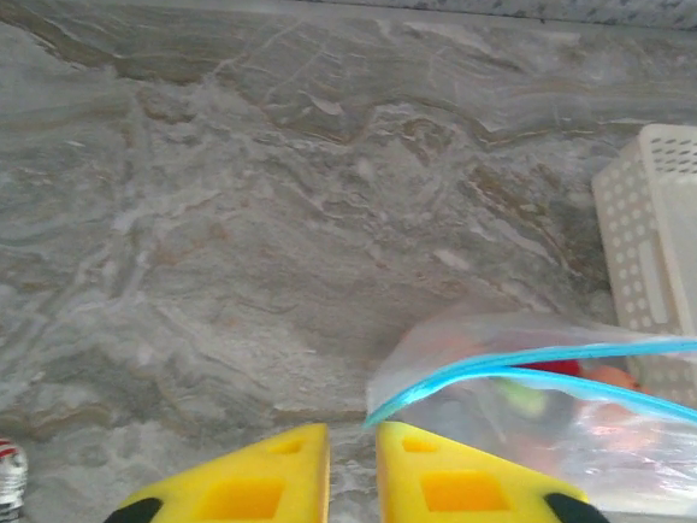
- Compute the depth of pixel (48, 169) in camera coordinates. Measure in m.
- About 0.374 m.
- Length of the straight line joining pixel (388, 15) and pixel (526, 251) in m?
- About 0.275 m.
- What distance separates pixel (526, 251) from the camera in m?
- About 0.431 m.
